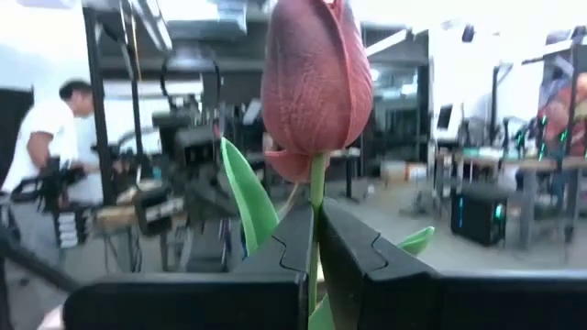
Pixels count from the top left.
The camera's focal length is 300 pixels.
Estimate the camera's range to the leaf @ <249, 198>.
0.126 m
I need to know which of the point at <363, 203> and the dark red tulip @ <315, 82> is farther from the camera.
The point at <363, 203>
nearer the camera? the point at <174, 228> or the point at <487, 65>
The point at <174, 228>
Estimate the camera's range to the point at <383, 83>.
5.301 m
